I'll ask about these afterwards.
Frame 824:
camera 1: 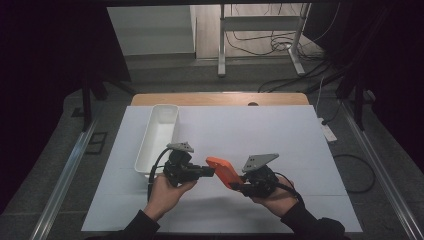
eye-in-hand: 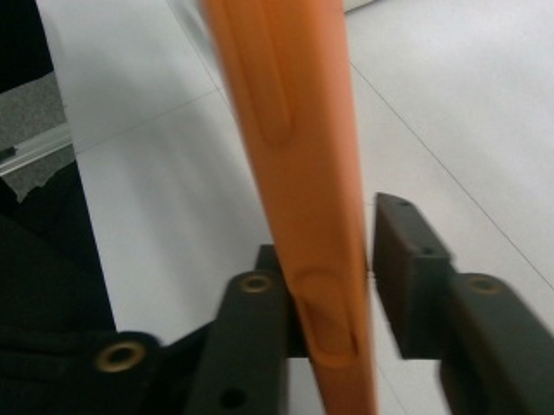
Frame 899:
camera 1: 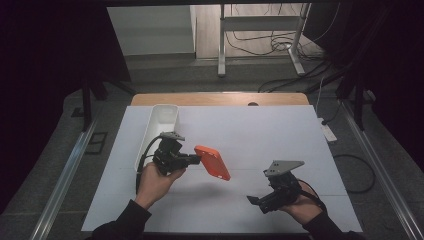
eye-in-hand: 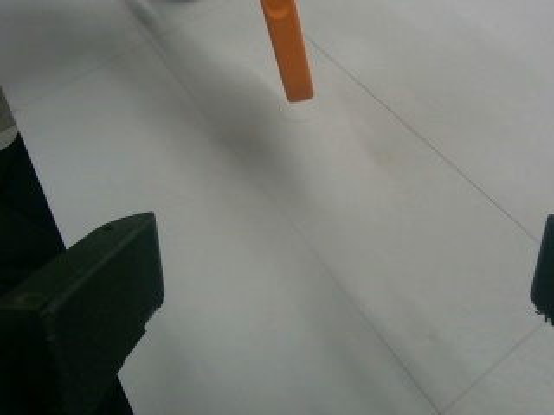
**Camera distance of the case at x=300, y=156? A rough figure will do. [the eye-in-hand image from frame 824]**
2in

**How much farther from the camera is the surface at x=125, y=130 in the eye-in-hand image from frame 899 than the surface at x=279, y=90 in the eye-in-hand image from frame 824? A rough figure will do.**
8in

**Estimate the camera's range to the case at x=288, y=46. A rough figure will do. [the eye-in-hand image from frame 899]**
5in

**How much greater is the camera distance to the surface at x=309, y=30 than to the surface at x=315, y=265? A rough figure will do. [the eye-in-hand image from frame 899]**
3in

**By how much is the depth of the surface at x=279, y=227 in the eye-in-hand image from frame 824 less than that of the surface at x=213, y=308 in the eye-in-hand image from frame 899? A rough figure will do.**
5in

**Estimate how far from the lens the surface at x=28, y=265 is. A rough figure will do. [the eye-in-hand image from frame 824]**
9in

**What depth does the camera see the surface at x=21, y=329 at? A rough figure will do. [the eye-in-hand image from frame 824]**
8in

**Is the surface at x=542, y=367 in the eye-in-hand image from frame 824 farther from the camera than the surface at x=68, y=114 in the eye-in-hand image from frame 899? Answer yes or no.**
no

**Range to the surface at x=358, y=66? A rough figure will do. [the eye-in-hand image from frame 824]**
10in

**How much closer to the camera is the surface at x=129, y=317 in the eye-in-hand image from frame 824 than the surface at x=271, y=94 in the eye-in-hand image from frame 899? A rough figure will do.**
2in

